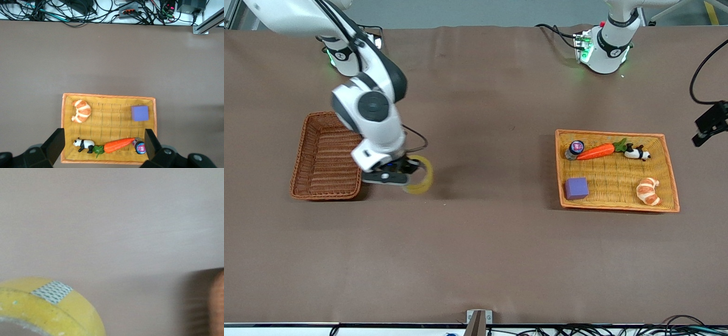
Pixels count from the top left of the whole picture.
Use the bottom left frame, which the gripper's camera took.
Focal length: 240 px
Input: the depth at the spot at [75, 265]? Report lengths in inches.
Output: 12.0
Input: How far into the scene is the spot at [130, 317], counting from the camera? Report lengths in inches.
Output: 12.2
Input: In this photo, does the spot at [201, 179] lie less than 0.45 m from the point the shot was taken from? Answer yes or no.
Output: Yes.
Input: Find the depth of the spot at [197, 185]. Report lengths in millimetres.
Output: 328
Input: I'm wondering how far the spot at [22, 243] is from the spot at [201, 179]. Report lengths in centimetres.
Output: 25.3
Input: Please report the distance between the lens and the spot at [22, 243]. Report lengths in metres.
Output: 0.300
